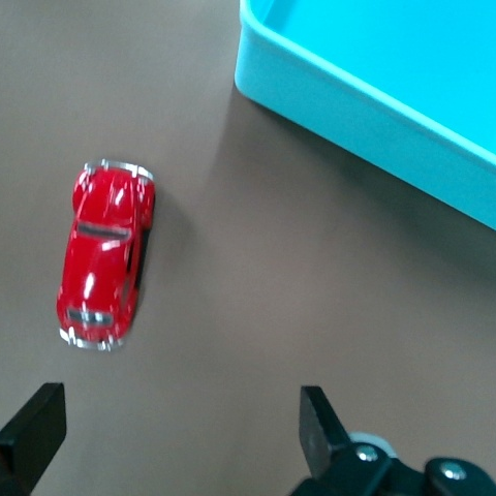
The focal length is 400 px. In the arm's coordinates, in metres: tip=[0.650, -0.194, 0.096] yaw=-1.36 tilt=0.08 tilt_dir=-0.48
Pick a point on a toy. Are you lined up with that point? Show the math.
Toy: pixel (106, 269)
Going straight down, the gripper lands at: (186, 332)
Offset right in the picture: about -0.043 m
Offset up in the picture: about 0.046 m
Picture right, in the arm's axes = (cos(yaw), sin(yaw)) = (cos(-1.36), sin(-1.36)) = (0.209, -0.978)
Picture up, in the arm's axes = (-sin(yaw), cos(yaw)) = (0.978, 0.209)
Move = offset right * picture right + offset up * picture up = -0.043 * (0.209, -0.978) + 0.046 * (0.978, 0.209) = (0.036, 0.052) m
Target = tip + move = (0.650, -0.194) + (0.036, 0.052) = (0.686, -0.142) m
Length of the move = sqrt(0.036^2 + 0.052^2) = 0.063 m
Lined up (within 0.02 m)? 0.063 >= 0.02, so no
